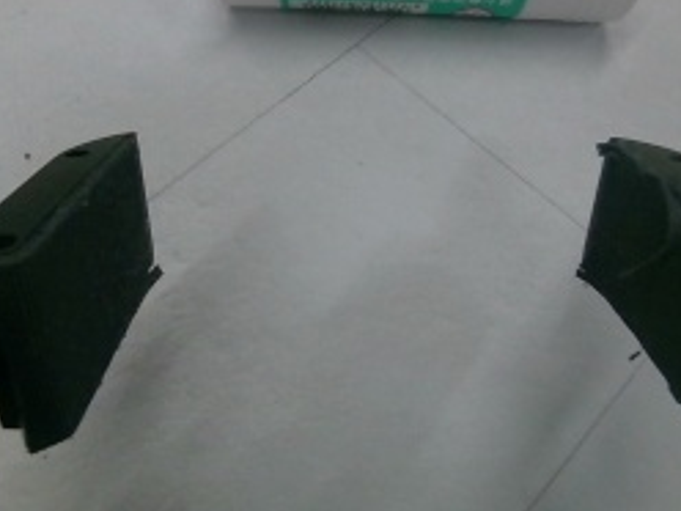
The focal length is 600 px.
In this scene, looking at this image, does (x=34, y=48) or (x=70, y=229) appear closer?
(x=70, y=229)

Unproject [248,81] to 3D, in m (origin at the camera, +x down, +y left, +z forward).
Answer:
(-0.041, 0.022, 0.137)

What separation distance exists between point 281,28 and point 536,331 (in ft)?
0.30

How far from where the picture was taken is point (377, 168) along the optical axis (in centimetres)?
12.9

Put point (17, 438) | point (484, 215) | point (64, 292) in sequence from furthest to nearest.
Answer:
point (484, 215) > point (17, 438) > point (64, 292)

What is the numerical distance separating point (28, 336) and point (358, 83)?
0.09m

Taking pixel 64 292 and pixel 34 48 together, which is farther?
pixel 34 48

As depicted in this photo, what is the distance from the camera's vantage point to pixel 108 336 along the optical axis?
88 mm

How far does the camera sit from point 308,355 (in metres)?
0.11

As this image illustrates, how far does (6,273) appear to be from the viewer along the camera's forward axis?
6.6 centimetres

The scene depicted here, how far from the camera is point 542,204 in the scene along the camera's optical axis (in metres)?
0.13

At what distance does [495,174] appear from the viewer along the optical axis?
13.0 centimetres

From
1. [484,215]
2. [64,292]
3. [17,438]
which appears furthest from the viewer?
[484,215]

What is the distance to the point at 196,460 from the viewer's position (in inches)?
4.15

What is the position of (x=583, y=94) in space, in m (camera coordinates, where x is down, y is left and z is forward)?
(-0.038, -0.057, 0.139)

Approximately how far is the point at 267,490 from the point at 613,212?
7.4 centimetres

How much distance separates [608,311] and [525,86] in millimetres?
56

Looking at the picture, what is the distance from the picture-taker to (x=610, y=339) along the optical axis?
11.7cm

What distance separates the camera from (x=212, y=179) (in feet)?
0.41

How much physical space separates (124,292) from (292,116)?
0.06 m

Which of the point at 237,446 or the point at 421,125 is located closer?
the point at 237,446

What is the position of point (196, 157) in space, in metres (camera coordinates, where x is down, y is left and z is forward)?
(-0.021, 0.031, 0.128)

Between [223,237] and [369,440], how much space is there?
1.92 inches
